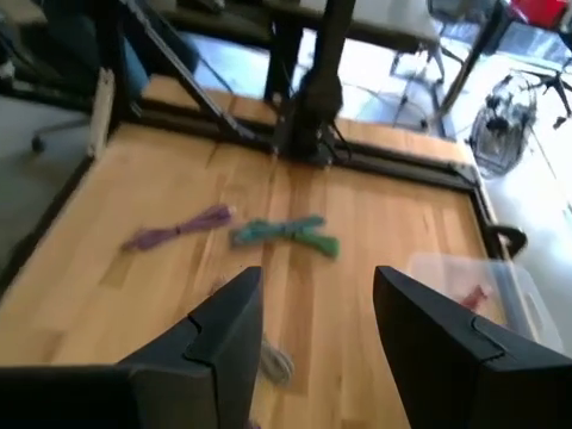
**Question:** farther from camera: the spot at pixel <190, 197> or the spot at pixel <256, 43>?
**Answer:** the spot at pixel <256, 43>

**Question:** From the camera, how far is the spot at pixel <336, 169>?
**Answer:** around 78 centimetres

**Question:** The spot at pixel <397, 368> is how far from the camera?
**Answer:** around 9 centimetres

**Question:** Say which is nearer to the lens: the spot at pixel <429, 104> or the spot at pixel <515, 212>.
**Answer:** the spot at pixel <515, 212>

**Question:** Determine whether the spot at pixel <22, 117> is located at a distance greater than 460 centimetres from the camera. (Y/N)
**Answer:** N

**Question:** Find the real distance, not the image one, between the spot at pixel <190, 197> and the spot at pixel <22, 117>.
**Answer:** around 177 centimetres

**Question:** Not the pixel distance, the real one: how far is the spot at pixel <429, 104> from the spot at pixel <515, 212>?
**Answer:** around 102 centimetres

